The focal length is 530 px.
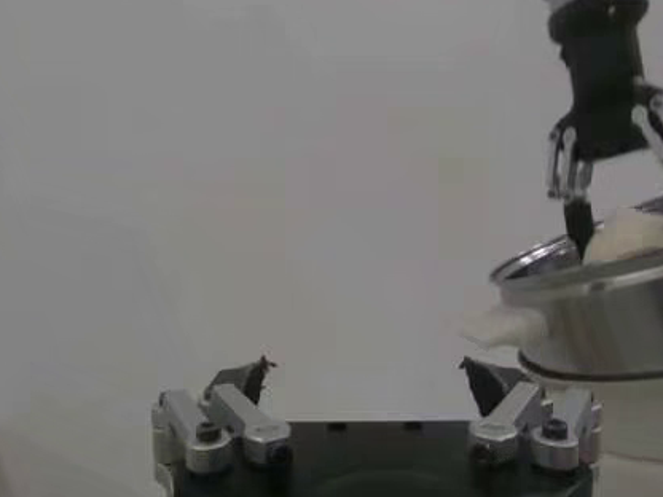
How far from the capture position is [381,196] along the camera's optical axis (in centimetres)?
64.6

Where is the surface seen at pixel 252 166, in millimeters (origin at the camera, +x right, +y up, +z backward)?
(-98, 102, -655)

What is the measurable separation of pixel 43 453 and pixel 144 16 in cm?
59.4

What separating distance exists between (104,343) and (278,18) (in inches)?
18.54

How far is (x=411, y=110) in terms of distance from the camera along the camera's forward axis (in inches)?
24.86

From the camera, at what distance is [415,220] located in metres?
0.645

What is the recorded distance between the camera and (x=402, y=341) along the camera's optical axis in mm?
664

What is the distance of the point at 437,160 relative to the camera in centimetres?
63.5

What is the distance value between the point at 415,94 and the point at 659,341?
41.8cm

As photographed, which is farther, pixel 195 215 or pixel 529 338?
pixel 195 215

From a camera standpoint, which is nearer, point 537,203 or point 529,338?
point 529,338

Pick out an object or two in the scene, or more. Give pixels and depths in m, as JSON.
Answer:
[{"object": "pale bun", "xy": [627, 234], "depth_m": 0.345}]

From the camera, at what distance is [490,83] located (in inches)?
24.38

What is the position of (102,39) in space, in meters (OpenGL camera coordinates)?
(-0.284, 0.260, -0.652)

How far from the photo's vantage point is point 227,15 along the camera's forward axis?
25.11 inches

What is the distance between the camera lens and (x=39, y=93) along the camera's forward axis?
665 millimetres

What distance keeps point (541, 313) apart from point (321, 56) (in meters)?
0.419

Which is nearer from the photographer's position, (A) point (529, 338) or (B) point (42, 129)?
(A) point (529, 338)
